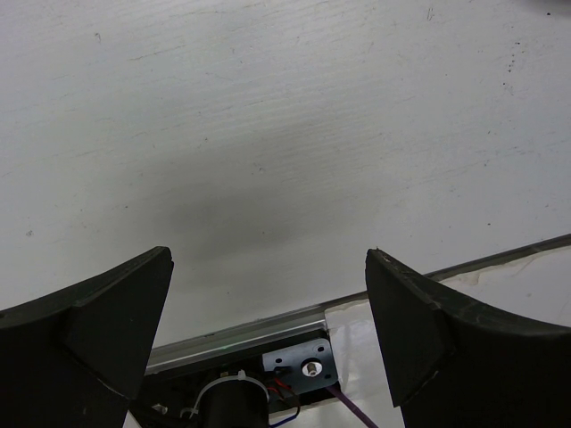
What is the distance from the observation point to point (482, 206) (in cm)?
28.2

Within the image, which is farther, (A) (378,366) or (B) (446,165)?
(A) (378,366)

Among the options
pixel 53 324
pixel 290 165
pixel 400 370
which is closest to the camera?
pixel 53 324

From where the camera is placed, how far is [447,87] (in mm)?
234

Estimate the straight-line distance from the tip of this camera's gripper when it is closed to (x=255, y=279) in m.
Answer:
0.142

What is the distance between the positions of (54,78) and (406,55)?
0.215 metres

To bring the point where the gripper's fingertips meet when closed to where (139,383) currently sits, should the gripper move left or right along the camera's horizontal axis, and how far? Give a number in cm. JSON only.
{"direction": "left", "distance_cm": 4.2}

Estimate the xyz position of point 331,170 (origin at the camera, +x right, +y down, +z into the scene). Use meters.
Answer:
(0.038, -0.033, 0.251)

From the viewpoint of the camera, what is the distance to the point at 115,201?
24.1 cm

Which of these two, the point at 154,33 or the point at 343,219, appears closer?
the point at 154,33

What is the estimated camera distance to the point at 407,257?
0.296 m

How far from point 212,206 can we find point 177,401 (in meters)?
0.208

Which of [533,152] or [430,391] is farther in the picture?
[533,152]

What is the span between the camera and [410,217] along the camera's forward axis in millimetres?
278

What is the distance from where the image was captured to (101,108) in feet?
0.700

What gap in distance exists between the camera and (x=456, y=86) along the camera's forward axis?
235 mm

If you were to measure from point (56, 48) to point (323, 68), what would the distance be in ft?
0.510

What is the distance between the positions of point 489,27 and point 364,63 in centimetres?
8.3

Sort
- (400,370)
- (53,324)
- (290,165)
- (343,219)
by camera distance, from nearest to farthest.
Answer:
1. (53,324)
2. (400,370)
3. (290,165)
4. (343,219)

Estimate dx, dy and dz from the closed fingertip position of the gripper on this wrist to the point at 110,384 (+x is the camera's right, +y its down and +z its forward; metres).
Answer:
(-0.043, 0.031, -0.051)

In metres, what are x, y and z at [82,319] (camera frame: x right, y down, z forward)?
(-0.048, 0.025, 0.085)

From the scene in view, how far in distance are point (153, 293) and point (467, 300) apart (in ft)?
0.342

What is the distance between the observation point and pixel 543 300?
0.337m

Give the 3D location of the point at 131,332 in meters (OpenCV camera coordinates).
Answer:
(-0.048, 0.037, 0.112)

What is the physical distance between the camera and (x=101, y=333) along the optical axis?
9.4 cm

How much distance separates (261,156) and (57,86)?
12.9cm

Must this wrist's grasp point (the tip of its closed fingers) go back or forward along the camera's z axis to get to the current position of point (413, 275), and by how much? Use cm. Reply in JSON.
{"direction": "back", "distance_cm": 4.1}
